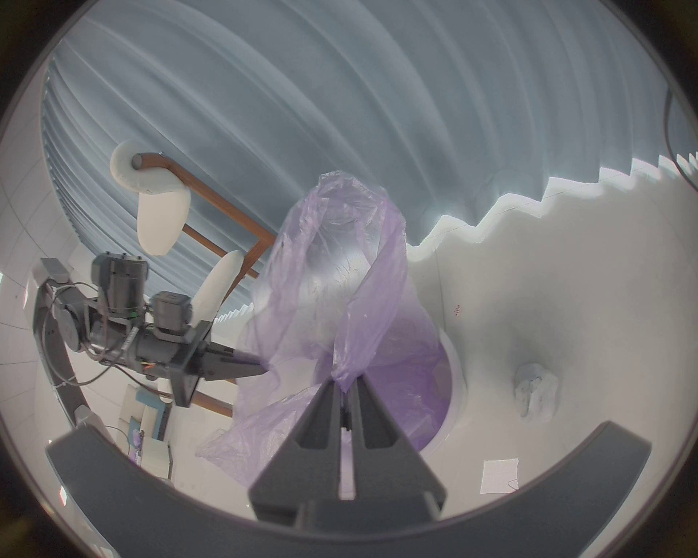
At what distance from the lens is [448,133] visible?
325 millimetres

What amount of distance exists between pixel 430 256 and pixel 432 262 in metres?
0.028

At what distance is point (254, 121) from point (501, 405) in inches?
33.48

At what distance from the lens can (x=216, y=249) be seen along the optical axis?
59.6 cm

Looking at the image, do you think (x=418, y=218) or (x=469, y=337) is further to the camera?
(x=418, y=218)

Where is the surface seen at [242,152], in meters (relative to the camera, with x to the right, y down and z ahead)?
(-0.325, -0.396, 0.465)

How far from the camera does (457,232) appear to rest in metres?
0.549

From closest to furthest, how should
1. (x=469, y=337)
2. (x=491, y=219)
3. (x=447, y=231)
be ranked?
(x=469, y=337)
(x=491, y=219)
(x=447, y=231)

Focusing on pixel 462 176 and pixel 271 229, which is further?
pixel 271 229

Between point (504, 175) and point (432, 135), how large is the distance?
276 millimetres

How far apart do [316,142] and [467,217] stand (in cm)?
47.6

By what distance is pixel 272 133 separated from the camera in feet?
1.305

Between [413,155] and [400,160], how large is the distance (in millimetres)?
44

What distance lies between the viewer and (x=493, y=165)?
15.42 inches

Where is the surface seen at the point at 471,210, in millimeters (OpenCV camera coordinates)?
(348, -197, 452)

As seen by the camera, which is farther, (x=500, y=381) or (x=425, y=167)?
(x=425, y=167)

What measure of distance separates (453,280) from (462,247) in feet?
0.377

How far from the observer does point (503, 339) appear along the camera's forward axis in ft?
1.042

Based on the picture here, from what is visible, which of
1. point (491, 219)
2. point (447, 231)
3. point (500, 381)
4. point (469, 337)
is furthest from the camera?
point (447, 231)

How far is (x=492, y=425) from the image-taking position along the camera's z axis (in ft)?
0.783

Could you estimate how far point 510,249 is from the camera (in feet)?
1.282

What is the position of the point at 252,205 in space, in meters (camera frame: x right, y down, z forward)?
(-0.317, -0.250, 0.564)

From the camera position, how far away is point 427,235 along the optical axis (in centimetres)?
59.3
